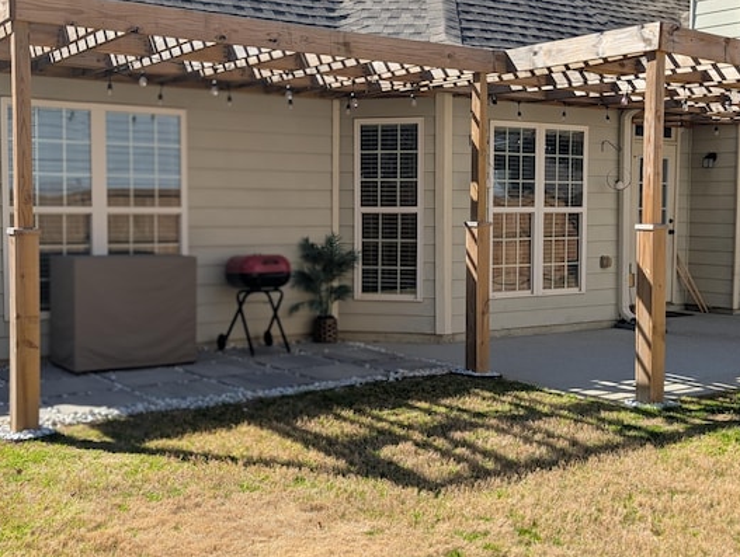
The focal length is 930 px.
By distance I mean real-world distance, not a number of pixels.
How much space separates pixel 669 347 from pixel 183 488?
5.93 metres

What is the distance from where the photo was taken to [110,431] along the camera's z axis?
562 cm

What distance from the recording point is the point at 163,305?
7607 mm

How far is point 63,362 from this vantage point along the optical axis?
24.4ft

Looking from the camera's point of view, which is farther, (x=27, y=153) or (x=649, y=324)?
(x=649, y=324)

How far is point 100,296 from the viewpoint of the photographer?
7280mm

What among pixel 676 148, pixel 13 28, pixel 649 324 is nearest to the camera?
pixel 13 28

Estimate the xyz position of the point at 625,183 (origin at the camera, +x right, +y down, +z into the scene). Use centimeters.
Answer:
(283, -106, 1036)

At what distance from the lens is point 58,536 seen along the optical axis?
12.7 feet

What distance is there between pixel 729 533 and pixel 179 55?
15.1 feet

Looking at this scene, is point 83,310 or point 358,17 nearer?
point 83,310

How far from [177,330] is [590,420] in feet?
11.4

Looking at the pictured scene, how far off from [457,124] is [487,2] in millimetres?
1491

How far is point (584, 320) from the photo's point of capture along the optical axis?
10.2 m

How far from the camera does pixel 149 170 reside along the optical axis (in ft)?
26.9

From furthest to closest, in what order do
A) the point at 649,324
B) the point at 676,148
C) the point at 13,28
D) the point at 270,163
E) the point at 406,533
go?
1. the point at 676,148
2. the point at 270,163
3. the point at 649,324
4. the point at 13,28
5. the point at 406,533

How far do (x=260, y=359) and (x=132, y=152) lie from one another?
2147 mm

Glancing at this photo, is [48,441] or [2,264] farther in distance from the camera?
[2,264]

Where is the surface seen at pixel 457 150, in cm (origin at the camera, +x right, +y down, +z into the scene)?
(85, -125, 907)

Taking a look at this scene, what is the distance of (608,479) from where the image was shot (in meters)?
4.80

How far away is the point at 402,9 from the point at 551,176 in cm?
236

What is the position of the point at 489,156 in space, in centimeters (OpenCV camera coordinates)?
(120, -123, 937)

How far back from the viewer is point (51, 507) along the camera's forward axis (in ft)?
13.9
